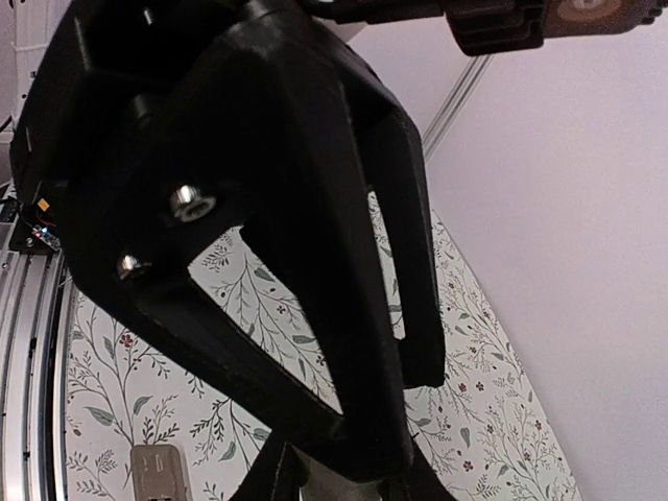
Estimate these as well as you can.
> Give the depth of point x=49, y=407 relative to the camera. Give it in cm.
25.6 centimeters
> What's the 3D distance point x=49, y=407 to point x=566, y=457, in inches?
30.3 inches
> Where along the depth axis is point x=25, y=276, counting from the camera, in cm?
32.7 centimeters
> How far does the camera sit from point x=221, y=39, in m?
0.037 meters
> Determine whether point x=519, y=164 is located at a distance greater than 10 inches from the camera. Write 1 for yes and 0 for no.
1
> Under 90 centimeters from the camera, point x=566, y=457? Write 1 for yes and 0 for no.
1
